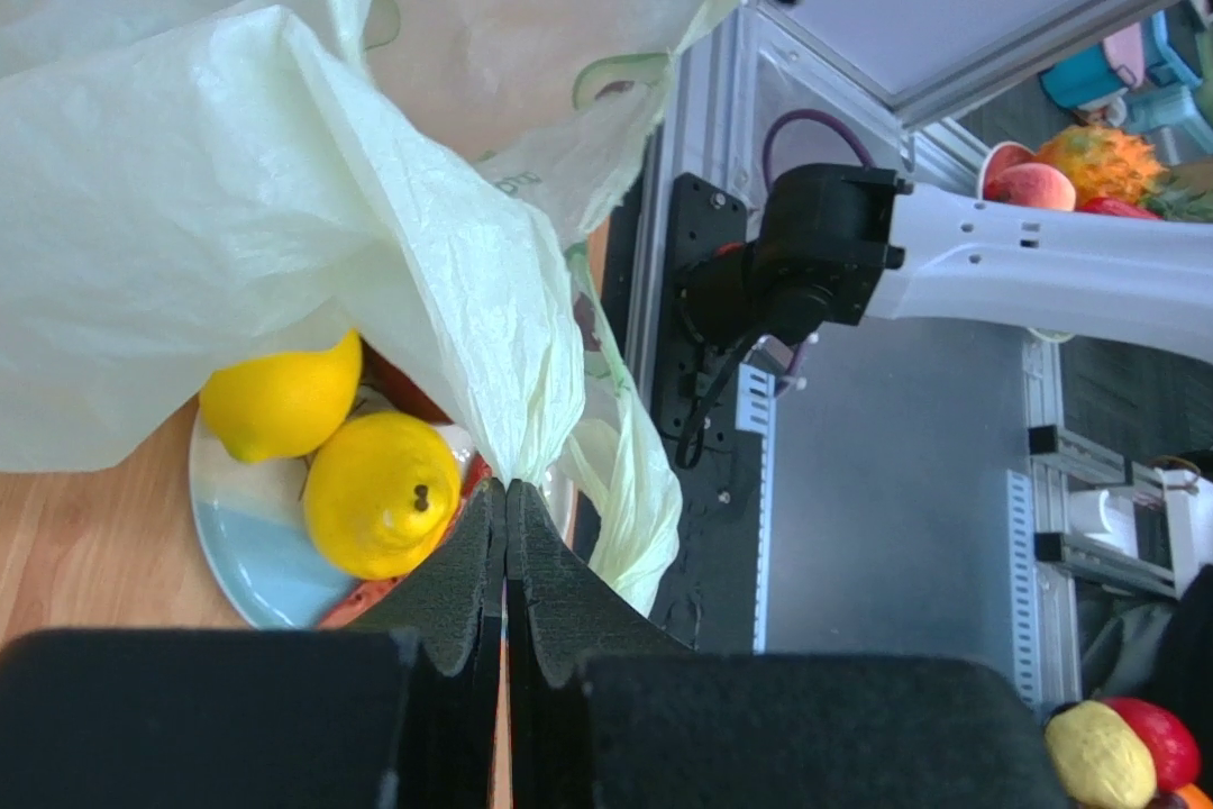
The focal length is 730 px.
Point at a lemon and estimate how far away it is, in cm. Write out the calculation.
Position in the image: (281, 397)
Edge pixels: (207, 428), (358, 384)
Span in the image = √((358 - 207)² + (428 - 384)²) = 157 px
Physical span ≈ 6.6 cm
Depth = focal length × physical span / span in the image = 730 × 6.6 / 157 = 30.7 cm
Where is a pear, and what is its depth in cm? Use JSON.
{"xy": [380, 492], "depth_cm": 30.1}
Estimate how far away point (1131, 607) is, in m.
0.784
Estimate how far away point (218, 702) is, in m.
0.032
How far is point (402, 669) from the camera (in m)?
0.035
